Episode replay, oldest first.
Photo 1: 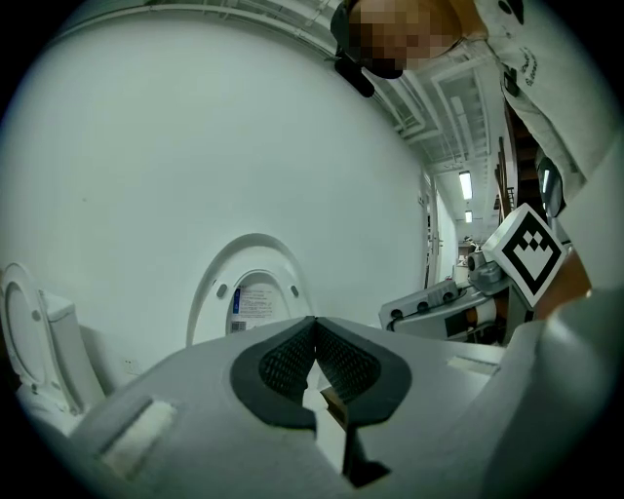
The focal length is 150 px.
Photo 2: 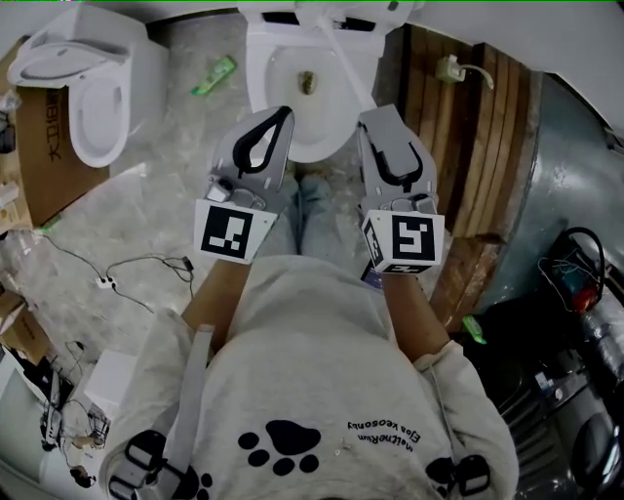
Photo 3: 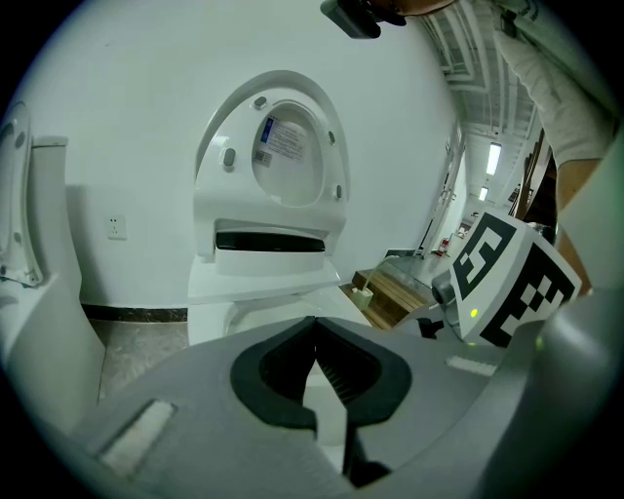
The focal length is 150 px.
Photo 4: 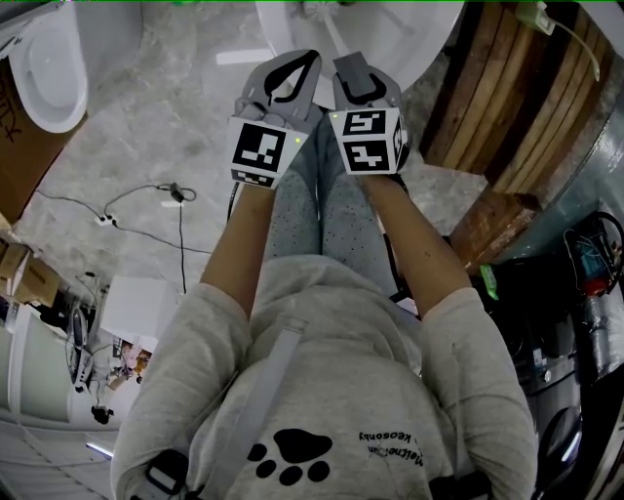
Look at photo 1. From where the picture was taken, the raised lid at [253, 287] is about eighteen inches away.
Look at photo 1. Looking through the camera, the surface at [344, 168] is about thirty-one inches away.
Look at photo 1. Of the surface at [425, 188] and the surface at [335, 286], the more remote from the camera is the surface at [425, 188].
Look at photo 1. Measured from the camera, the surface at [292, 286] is nineteen inches away.
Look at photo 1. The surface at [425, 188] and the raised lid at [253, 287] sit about ninety-six inches from each other.
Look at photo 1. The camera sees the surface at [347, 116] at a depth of thirty-two inches.
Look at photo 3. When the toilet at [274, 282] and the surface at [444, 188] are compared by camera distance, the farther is the surface at [444, 188].
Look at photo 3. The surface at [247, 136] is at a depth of ten inches.
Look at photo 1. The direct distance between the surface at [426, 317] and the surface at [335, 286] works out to twenty-six inches.
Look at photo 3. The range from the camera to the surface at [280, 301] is seventeen inches.
